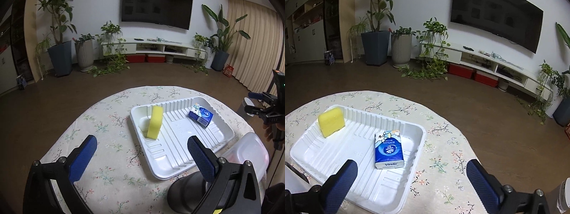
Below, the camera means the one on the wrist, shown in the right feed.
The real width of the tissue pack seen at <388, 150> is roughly 5.0 cm.
